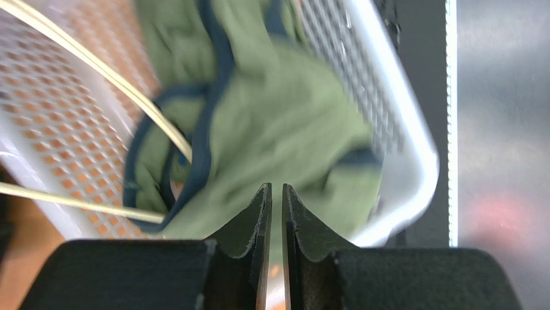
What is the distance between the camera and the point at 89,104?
10.76 inches

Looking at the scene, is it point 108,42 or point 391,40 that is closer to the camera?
point 108,42

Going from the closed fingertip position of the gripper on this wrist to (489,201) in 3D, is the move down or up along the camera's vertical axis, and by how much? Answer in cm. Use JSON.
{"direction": "down", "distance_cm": 3.4}

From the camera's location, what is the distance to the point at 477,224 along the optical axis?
33.7cm

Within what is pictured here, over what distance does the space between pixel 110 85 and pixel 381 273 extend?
317mm

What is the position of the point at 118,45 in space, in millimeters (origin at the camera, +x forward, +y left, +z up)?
(274, 159, 111)

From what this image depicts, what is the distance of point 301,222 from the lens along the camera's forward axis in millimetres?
93

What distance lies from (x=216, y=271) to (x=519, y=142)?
0.41 meters

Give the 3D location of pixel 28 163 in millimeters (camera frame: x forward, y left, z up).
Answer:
(218, 198, -5)

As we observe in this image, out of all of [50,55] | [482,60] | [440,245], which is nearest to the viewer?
[50,55]

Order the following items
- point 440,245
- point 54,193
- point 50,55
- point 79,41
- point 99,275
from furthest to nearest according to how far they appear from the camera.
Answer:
1. point 440,245
2. point 79,41
3. point 50,55
4. point 54,193
5. point 99,275

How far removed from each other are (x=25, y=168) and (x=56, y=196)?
3.1cm

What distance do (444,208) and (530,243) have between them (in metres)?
0.13

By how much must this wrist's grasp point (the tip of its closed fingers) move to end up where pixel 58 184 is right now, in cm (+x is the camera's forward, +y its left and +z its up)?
(8.2, 18.5, -0.3)

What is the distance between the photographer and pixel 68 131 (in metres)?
0.25

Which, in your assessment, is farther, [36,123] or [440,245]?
[440,245]

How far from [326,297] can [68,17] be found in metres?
0.34

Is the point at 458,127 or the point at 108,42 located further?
the point at 458,127

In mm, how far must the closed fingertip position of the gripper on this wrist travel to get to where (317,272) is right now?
105

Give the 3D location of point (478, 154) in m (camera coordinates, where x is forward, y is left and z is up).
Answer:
(0.324, -0.234, 0.004)

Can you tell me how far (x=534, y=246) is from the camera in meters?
0.35

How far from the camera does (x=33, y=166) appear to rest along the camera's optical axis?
8.63 inches

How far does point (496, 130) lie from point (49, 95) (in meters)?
0.46

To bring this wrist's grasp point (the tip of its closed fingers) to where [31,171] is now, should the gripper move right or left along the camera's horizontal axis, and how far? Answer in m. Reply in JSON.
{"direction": "left", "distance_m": 0.195}

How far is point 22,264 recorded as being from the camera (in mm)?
302

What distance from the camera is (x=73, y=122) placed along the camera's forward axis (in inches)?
10.15

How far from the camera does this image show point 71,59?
0.26 meters
